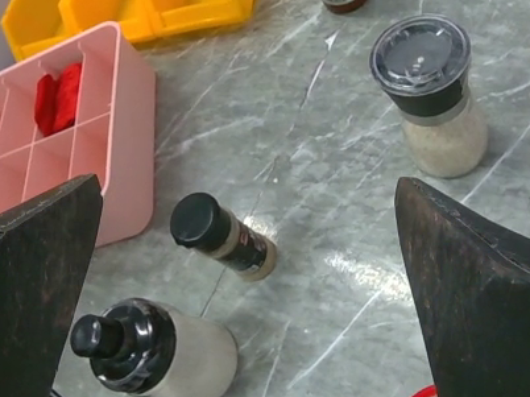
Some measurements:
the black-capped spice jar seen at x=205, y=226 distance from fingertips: 22 cm.
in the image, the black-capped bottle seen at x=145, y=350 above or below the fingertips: Below.
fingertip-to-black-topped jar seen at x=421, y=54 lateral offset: 10 cm to the right.
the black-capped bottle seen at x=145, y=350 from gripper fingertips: 23 cm.
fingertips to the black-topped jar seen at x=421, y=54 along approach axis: 16 cm.
